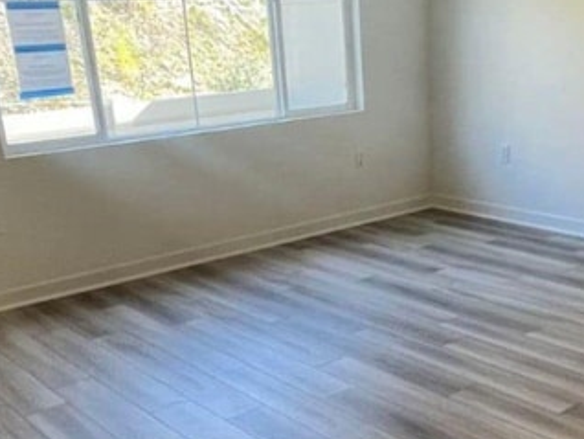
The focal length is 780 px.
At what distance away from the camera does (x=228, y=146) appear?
471 cm

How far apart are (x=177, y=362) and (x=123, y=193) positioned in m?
1.40

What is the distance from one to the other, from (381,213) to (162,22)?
1927 mm

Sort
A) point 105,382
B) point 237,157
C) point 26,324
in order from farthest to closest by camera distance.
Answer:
1. point 237,157
2. point 26,324
3. point 105,382

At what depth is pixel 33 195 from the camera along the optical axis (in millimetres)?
4117

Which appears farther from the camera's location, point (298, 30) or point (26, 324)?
point (298, 30)

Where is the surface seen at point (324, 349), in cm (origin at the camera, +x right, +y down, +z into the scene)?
(14, 55, 328)

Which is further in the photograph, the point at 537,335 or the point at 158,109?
the point at 158,109

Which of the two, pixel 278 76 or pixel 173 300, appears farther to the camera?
pixel 278 76

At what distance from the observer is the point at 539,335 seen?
3.24m

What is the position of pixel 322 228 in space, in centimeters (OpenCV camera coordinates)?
(20, 6, 515)

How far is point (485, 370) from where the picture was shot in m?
2.95

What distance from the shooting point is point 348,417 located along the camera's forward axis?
267 centimetres

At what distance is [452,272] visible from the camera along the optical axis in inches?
165

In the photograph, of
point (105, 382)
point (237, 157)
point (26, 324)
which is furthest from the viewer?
point (237, 157)

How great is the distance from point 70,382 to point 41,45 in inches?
69.9

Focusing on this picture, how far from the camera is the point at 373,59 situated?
523cm

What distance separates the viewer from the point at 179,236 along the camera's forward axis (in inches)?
181

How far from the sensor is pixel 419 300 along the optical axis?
3.79m

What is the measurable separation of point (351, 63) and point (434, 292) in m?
1.95

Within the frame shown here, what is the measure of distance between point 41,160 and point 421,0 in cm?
273

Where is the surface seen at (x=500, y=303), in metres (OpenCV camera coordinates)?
(1.00, 0.40, 3.65)

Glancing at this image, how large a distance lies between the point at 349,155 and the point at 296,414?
275 centimetres
